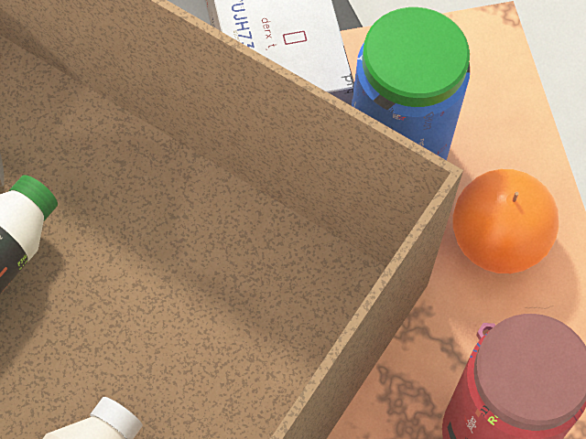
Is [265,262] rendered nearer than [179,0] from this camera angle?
Yes

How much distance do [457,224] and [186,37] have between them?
21.7 centimetres

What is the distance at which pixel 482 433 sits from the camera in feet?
2.397

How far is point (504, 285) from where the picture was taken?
86.9 cm

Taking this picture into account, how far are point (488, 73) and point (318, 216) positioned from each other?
0.176 metres

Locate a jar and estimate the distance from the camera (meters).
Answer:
(414, 76), 0.778 meters

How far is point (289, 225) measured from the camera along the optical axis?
88.1 centimetres

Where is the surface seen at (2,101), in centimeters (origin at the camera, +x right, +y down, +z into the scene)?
(-20.5, -8.4, 91.6)

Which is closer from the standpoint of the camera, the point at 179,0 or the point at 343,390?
the point at 343,390

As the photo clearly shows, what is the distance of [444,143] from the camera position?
84.1 centimetres

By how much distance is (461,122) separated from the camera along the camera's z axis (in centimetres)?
92.0

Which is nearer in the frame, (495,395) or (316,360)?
(495,395)

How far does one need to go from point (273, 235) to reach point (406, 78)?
0.527 feet

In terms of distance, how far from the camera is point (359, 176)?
783mm

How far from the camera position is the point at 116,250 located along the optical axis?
0.871 m

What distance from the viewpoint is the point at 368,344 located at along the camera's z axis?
754mm

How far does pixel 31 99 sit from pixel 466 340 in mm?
347

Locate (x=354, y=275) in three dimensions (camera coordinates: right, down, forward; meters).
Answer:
(0.041, 0.038, 0.866)
